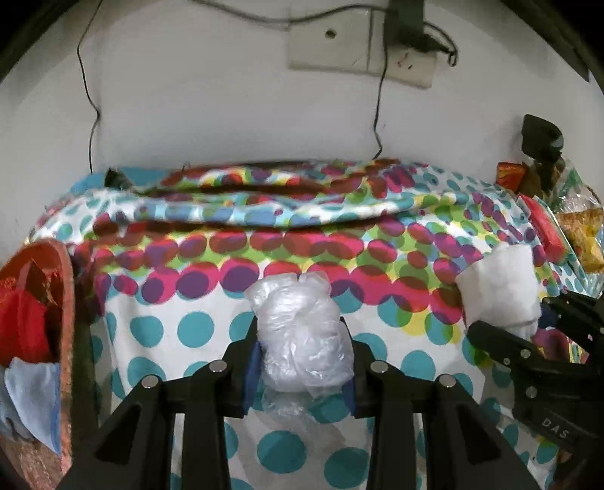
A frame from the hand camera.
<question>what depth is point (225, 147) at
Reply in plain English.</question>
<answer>Depth: 25.3 cm.</answer>
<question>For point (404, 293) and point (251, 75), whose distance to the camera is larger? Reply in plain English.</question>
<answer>Point (251, 75) is more distant.</answer>
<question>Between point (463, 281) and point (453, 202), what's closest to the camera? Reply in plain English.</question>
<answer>Point (463, 281) is nearer the lens.</answer>
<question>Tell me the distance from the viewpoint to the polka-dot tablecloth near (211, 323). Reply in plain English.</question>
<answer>13.1 cm, roughly.</answer>
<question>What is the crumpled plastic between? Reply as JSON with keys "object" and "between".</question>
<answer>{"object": "crumpled plastic", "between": "two black gripper jaws"}</answer>
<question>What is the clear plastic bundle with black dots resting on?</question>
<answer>The bundle has no black dots; it's on dotted cloth.</answer>
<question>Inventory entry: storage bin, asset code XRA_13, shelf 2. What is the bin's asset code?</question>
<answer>XRA_13</answer>
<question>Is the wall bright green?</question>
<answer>No, it's whitish.</answer>
